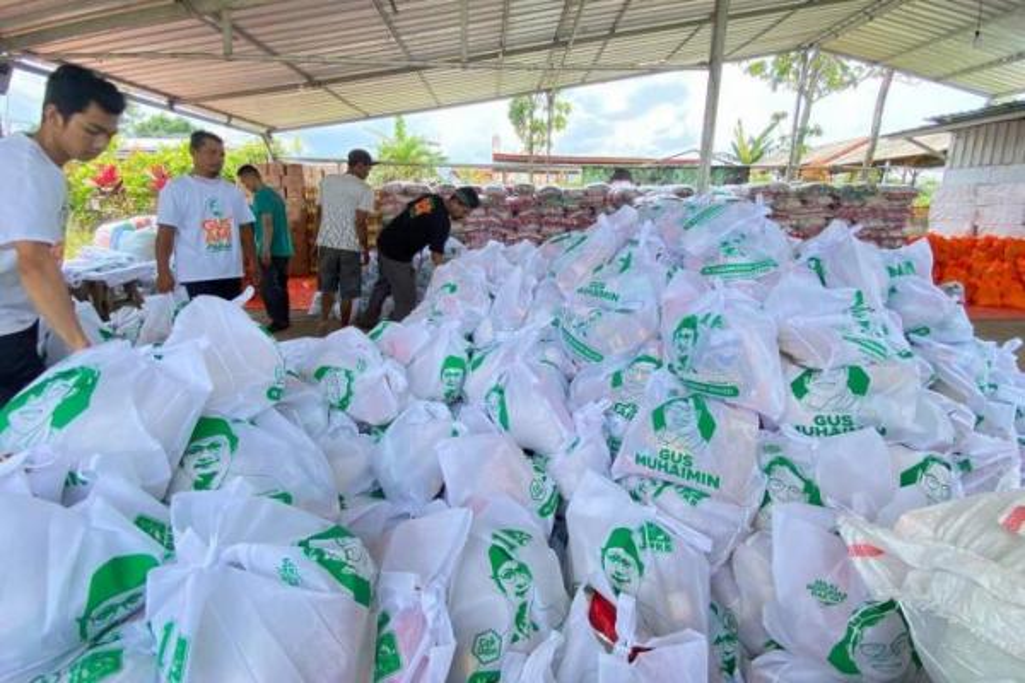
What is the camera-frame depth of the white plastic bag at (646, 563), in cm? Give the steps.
Opposite edges: (565, 518), (709, 607)
Physical size across the line of sight ~ 30.1 cm
Apparent size = sqrt((709 - 565)**2 + (607 - 518)**2) = 169 px
Focal length ~ 610 px
Distance = focal length * physical size / apparent size = 610 * 30.1 / 169 = 108.6 cm
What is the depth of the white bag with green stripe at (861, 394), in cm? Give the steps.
Opposite edges: (787, 399), (917, 398)
Physical size across the line of sight ~ 28.6 cm
Apparent size = sqrt((917 - 787)**2 + (399 - 398)**2) = 130 px
Distance = focal length * physical size / apparent size = 610 * 28.6 / 130 = 134.2 cm
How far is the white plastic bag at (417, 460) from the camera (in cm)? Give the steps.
Opposite edges: (433, 401), (400, 505)
Physical size across the line of sight ~ 24.7 cm
Apparent size = sqrt((433 - 400)**2 + (505 - 401)**2) = 109 px
Distance = focal length * physical size / apparent size = 610 * 24.7 / 109 = 138.2 cm
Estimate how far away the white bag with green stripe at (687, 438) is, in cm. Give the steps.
Opposite edges: (614, 459), (762, 492)
Physical size across the line of sight ~ 31.8 cm
Apparent size = sqrt((762 - 614)**2 + (492 - 459)**2) = 152 px
Distance = focal length * physical size / apparent size = 610 * 31.8 / 152 = 127.6 cm
